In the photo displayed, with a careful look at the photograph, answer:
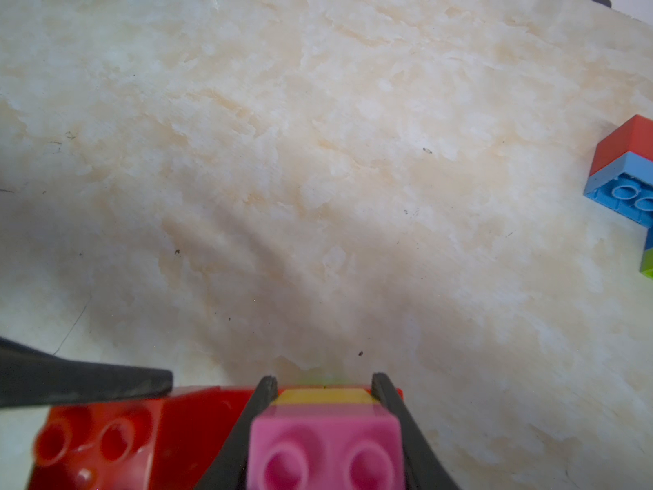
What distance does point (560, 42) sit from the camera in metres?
0.279

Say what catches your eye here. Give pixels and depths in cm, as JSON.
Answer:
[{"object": "pink brick", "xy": [326, 450], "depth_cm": 5.6}]

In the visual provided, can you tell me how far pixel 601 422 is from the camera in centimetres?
16.5

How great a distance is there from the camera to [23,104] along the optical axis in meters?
0.234

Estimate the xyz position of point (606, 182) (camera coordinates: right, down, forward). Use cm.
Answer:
(20.6, -4.3, 20.1)

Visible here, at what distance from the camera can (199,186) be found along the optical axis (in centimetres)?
21.1

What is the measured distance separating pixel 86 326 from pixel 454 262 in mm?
247

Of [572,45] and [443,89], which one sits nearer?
[443,89]

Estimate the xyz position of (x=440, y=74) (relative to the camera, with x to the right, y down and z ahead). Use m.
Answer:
(0.109, -0.153, 0.259)

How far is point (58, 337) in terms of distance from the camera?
0.565 ft

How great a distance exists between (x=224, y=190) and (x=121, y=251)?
81 millimetres

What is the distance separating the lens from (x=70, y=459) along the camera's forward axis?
0.069 m

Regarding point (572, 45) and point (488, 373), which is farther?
point (572, 45)

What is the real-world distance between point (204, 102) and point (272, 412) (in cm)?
25.3

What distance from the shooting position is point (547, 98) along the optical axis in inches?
9.90

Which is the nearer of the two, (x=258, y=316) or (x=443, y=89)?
(x=258, y=316)

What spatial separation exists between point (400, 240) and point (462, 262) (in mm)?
45

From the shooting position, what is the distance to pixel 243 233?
19.9cm
